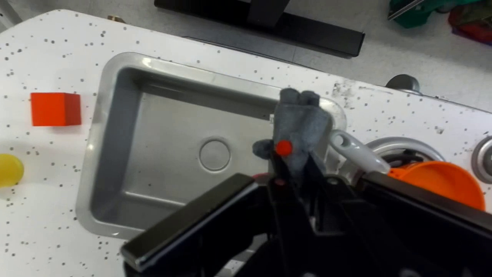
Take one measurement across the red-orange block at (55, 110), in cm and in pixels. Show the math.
True span ≈ 2.9 cm
Edges: (55, 92), (55, 125)
Span in pixels = 125 − 92 = 33 px
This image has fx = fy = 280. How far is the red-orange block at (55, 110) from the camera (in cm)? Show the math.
Distance from the camera = focal length × true span ÷ span in pixels = 280 × 2.9 ÷ 33 = 24.6 cm
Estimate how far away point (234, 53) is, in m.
0.279
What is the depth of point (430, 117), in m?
0.295
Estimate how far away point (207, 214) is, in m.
0.103
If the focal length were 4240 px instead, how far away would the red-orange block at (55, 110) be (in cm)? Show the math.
Distance from the camera = focal length × true span ÷ span in pixels = 4240 × 2.9 ÷ 33 = 372.6 cm
